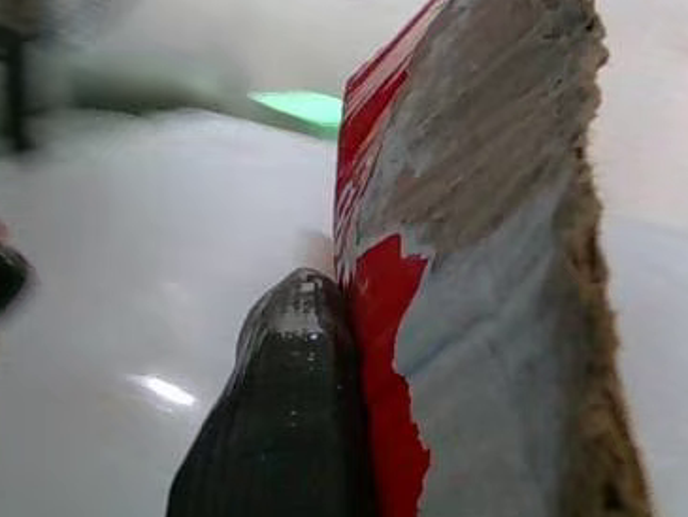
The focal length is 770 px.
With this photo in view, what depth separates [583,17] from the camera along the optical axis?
73 mm

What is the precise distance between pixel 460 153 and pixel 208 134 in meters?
0.832

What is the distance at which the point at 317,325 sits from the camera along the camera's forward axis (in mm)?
78

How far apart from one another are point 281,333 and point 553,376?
0.026 meters

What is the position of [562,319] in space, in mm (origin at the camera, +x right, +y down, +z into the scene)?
(18, 5, 66)

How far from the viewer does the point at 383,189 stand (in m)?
0.090

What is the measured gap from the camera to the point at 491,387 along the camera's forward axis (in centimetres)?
6.8

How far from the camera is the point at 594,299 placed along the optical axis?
6.6 cm

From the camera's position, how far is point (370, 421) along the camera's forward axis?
0.070 meters

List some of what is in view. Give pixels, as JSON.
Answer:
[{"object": "wrapper", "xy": [487, 197]}]

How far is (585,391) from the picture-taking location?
0.065 metres

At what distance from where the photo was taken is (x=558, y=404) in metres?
0.066

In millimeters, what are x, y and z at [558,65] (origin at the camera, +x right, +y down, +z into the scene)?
(20, -18, 73)

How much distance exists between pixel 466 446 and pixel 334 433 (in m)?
0.011
